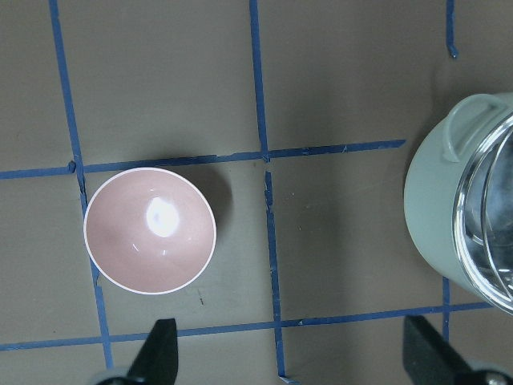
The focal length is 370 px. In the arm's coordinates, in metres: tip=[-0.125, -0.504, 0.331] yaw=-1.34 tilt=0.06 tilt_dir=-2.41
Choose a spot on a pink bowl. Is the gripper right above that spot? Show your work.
Pink bowl: pixel (150, 222)
Going straight down, the gripper lands at: (261, 197)
Offset right in the picture ~ -0.143 m
Offset up in the picture ~ -0.029 m
Picture right, in the arm's axes = (cos(yaw), sin(yaw)) = (cos(-1.34), sin(-1.34)) = (0.229, -0.973)
Picture up, in the arm's axes = (-sin(yaw), cos(yaw)) = (0.973, 0.229)
Move = offset right * picture right + offset up * picture up = -0.143 * (0.229, -0.973) + (-0.029) * (0.973, 0.229) = (-0.061, 0.132) m
New position = tip + move = (-0.125, -0.504) + (-0.061, 0.132) = (-0.186, -0.372) m
Length of the move = sqrt((-0.061)**2 + 0.132**2) = 0.145 m
Lined up (within 0.02 m)? 0.145 >= 0.02, so no
